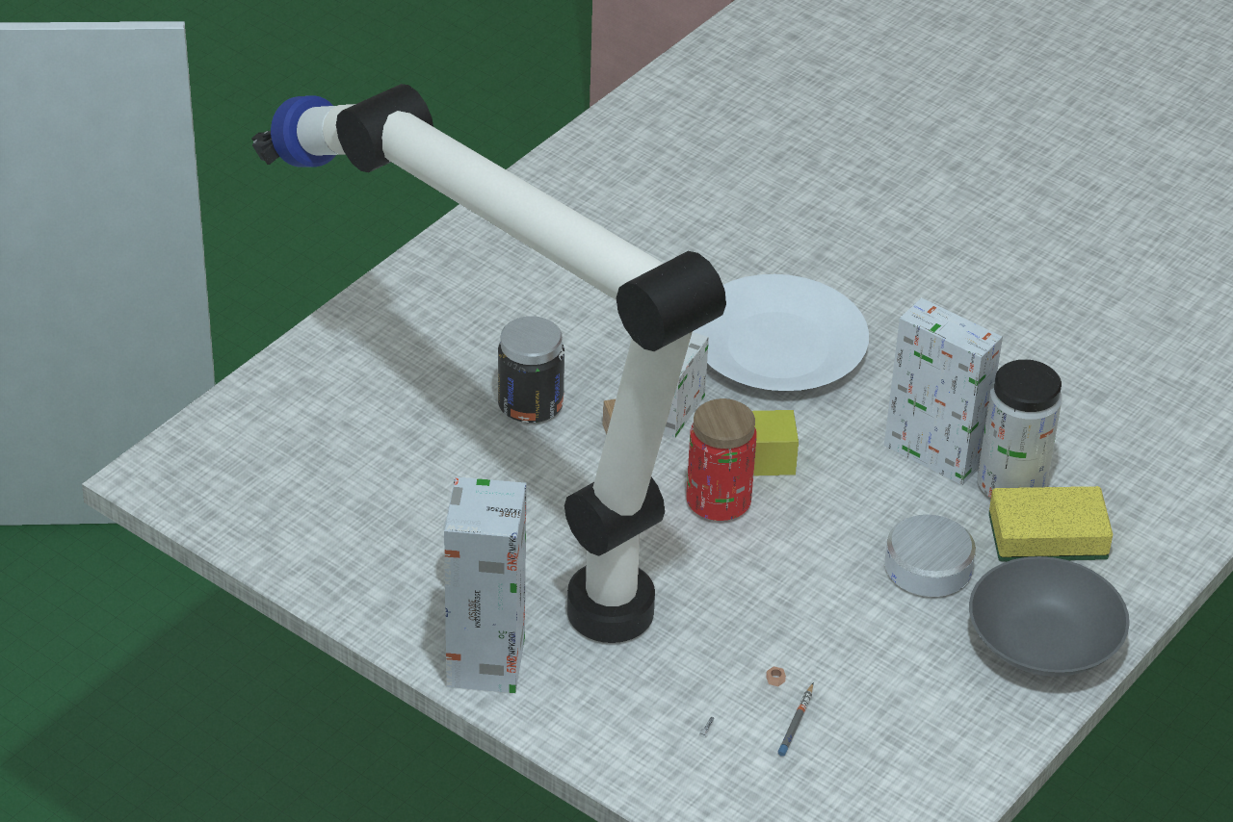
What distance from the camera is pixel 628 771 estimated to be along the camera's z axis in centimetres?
265.0

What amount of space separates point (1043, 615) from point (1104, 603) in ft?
0.19

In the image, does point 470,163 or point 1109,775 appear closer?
point 470,163

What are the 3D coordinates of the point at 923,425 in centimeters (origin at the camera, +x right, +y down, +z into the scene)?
(30.4, 1.5, 292.6)

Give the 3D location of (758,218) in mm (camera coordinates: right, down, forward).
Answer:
(156, -211, 3245)

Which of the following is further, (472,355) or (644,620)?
(472,355)

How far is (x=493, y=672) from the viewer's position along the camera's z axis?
8.854 feet

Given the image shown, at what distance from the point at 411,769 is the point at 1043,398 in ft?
3.56

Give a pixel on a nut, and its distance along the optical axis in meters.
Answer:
[775,672], 2.739 meters

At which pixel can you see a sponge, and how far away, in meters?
(1050, 523), 2.853 meters

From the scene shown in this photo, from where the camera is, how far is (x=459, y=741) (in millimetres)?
3604

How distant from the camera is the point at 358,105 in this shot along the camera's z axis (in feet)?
9.01

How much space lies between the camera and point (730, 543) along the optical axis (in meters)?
2.87

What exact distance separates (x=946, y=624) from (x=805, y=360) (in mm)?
389

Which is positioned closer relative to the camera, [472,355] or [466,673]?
[466,673]

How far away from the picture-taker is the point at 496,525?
2.59 m

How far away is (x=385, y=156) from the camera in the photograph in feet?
8.99

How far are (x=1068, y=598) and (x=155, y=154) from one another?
1265mm

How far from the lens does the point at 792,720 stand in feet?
8.84
